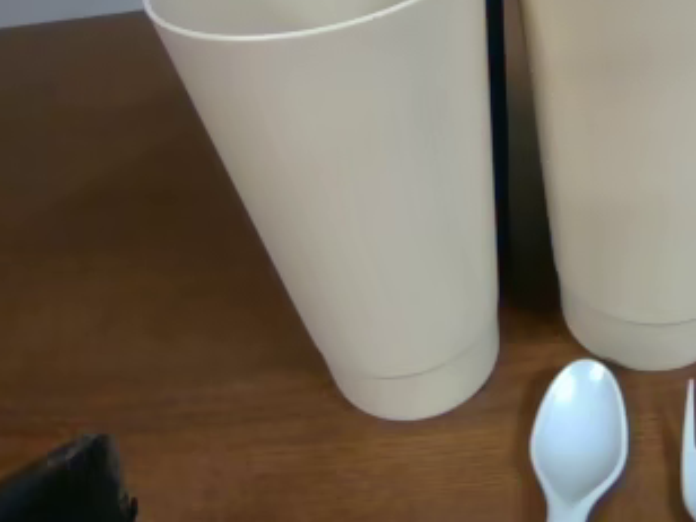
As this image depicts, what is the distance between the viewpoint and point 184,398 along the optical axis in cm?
32.0

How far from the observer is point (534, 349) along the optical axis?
29.1 cm

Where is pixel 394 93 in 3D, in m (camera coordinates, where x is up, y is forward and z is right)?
(0.040, 0.176, 0.011)

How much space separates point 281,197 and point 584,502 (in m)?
0.136

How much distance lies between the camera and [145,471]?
299mm

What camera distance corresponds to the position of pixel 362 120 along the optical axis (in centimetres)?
18.0

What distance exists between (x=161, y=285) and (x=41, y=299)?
0.060 m

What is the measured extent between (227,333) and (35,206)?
0.177m

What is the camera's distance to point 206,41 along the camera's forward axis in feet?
0.564

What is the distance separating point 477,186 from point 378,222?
0.114 feet

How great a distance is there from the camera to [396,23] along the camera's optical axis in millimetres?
165

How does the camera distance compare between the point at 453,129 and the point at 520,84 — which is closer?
the point at 453,129

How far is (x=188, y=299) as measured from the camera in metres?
0.363

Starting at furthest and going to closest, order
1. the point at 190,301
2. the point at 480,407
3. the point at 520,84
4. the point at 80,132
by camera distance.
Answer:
the point at 80,132, the point at 520,84, the point at 190,301, the point at 480,407

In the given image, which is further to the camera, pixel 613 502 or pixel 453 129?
pixel 613 502

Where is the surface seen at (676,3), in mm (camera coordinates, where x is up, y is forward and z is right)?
(61, 160, 77)

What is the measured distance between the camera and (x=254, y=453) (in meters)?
0.291

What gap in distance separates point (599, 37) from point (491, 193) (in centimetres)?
6.7

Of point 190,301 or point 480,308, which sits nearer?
point 480,308

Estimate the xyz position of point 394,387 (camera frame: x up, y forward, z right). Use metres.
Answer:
(-0.045, 0.268, 0.018)

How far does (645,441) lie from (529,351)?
59 mm

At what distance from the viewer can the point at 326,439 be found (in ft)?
0.943

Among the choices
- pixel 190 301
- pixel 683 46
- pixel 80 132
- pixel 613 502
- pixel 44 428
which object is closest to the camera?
pixel 683 46
